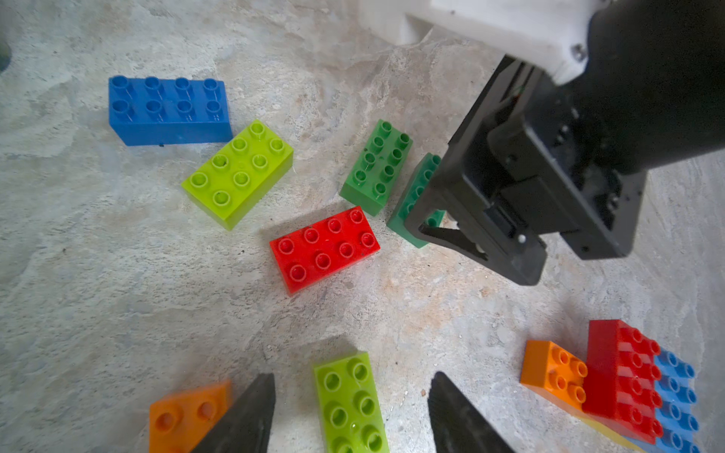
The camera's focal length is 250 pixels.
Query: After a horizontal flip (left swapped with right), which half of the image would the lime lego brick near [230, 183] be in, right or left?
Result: right
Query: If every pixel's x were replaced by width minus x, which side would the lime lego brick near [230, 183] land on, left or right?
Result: right
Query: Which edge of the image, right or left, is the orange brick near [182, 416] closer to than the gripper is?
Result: left
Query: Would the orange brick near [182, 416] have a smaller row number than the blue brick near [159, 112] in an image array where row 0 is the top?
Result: no
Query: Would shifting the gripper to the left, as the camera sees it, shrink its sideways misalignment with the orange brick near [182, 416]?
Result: yes
